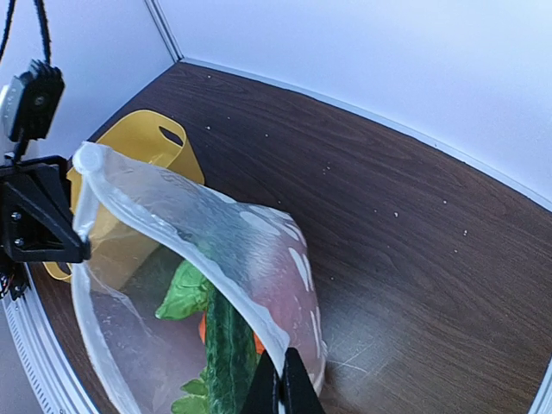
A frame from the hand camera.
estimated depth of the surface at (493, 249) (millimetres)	350
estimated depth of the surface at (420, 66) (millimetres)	397
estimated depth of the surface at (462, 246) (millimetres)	365
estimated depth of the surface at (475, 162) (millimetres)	433
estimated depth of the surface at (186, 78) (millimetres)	736
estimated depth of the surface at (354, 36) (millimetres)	436
